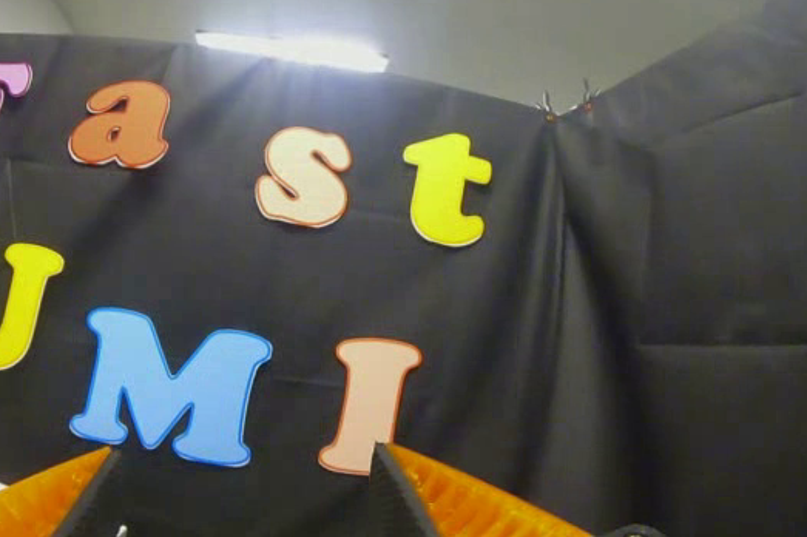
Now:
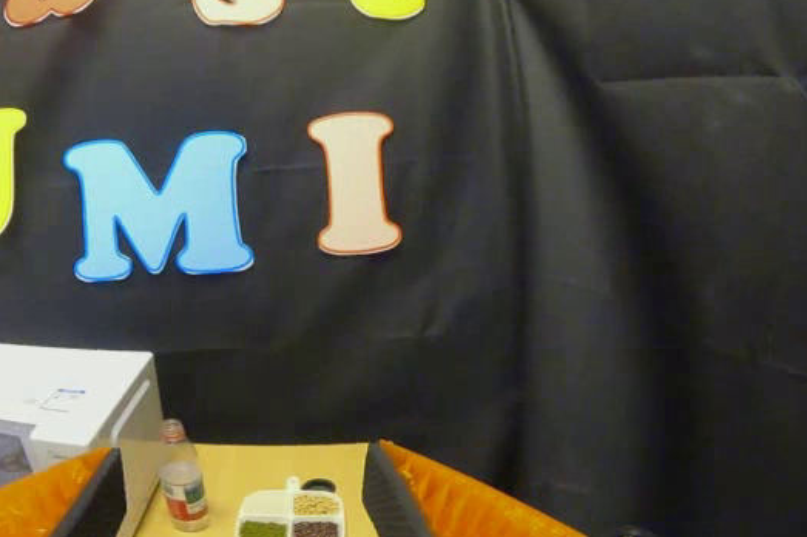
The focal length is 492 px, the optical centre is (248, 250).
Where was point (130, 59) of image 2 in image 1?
[180, 232]
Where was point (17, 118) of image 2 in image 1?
[55, 262]
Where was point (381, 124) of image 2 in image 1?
[410, 356]
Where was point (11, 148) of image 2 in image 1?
[41, 290]
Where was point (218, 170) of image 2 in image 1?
[237, 371]
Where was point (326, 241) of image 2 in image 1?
[326, 457]
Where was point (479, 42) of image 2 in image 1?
[526, 282]
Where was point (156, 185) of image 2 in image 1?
[172, 369]
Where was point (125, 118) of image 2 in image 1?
[159, 293]
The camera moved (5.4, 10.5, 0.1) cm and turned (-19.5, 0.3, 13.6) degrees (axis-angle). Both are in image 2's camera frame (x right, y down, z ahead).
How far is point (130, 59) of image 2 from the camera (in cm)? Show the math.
In image 1: (180, 232)
Lens distortion: too large to triangulate
Estimated depth ≈ 87.9 cm
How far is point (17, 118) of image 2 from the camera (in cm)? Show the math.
In image 1: (55, 262)
Lens distortion: too large to triangulate
Estimated depth ≈ 89.7 cm
